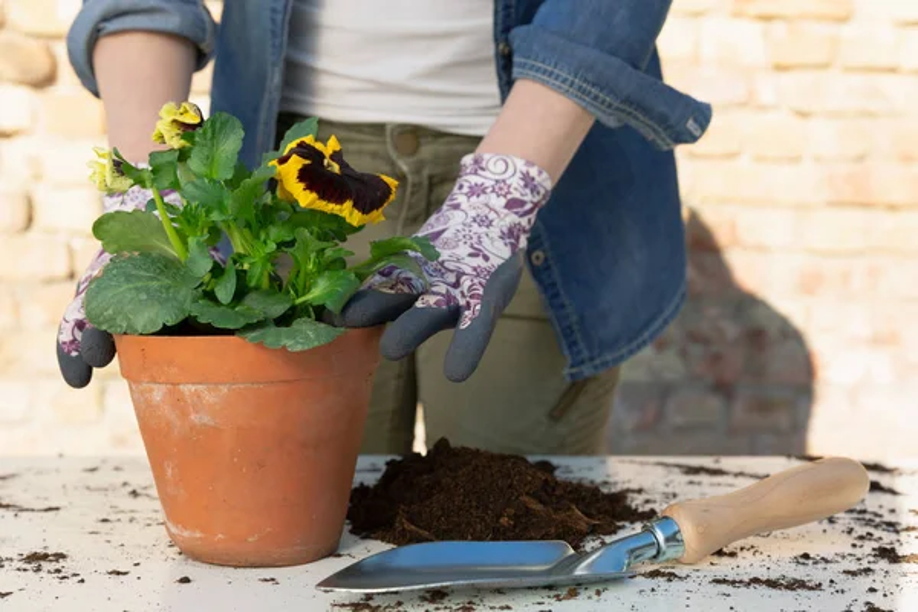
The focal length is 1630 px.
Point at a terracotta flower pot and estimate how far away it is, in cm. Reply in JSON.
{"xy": [253, 439], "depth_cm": 95.1}
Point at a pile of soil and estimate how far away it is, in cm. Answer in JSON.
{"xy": [482, 501], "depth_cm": 103.2}
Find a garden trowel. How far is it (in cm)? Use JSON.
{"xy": [621, 554], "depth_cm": 95.4}
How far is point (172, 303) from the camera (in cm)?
91.7
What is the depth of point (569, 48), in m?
1.13
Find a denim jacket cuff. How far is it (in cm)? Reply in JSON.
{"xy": [609, 87], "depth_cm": 114.6}
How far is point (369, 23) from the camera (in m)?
1.29
